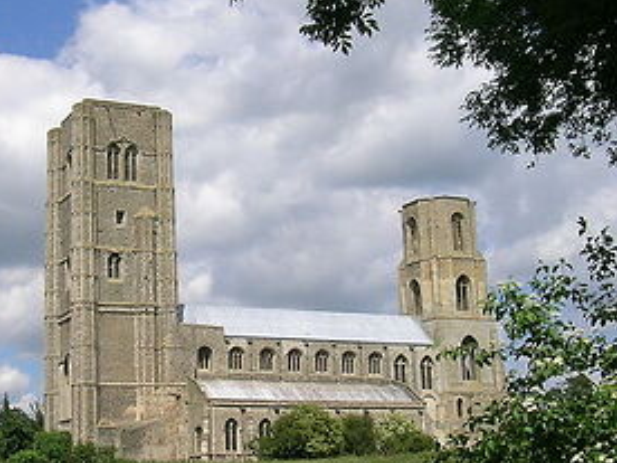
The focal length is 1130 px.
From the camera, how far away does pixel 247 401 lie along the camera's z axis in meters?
76.5

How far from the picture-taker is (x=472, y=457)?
7355mm

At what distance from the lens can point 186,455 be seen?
73.6 m

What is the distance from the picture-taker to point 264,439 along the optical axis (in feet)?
210

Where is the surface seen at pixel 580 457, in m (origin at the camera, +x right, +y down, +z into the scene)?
(1.40, 1.17, 6.07)

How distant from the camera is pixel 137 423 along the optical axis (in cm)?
7639

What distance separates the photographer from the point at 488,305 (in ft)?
23.8

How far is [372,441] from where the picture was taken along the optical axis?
64.7 metres

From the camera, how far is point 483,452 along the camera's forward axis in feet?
23.6

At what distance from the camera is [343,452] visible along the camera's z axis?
61733 mm
